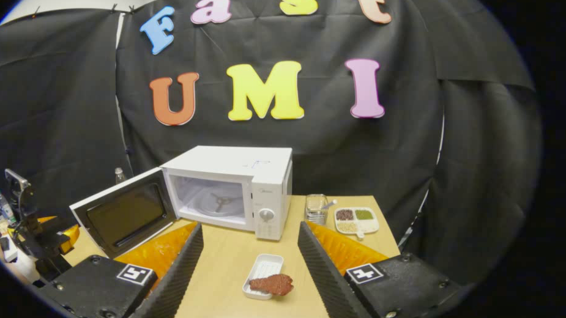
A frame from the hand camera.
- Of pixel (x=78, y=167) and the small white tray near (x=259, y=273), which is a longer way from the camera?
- Pixel (x=78, y=167)
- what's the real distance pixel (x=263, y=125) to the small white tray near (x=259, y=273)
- 0.707 meters
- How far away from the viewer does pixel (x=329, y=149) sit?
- 0.901 meters
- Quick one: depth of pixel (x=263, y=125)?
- 0.908 meters
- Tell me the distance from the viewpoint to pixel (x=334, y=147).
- 0.895 meters
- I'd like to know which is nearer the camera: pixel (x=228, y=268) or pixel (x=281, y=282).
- Pixel (x=281, y=282)
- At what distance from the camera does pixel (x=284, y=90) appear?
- 0.856 meters
